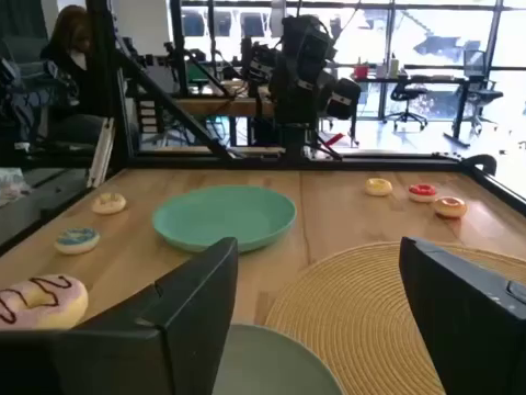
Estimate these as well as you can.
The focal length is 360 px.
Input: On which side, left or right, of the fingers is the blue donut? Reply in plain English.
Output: Left, no doubt.
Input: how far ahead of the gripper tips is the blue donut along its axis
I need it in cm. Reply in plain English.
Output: Still 30.5 cm.
